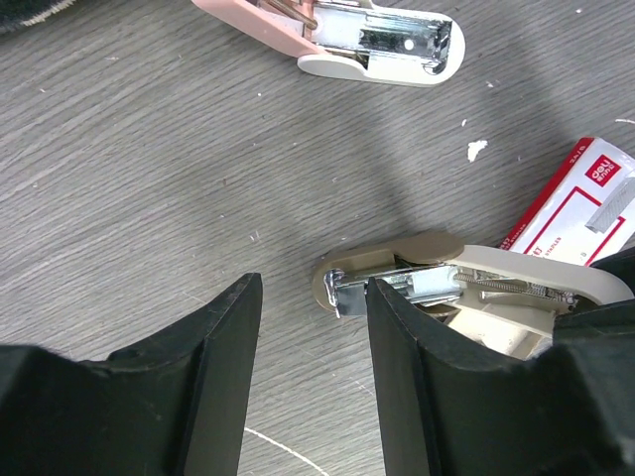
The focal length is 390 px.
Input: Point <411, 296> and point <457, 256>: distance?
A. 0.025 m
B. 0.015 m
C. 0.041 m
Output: A. 0.025 m
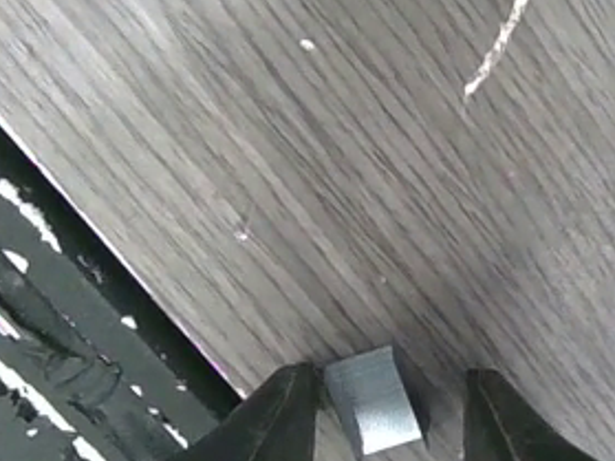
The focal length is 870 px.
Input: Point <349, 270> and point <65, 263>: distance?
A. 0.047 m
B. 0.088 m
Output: A. 0.047 m
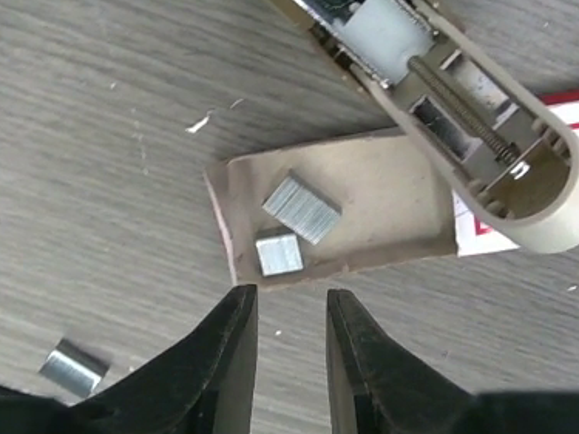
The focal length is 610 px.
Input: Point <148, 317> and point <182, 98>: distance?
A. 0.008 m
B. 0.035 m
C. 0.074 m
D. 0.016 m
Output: C. 0.074 m
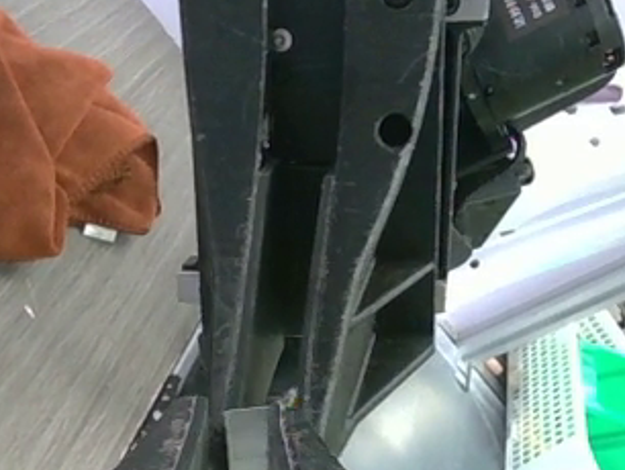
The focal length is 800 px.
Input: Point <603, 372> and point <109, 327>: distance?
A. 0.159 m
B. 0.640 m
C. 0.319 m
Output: B. 0.640 m
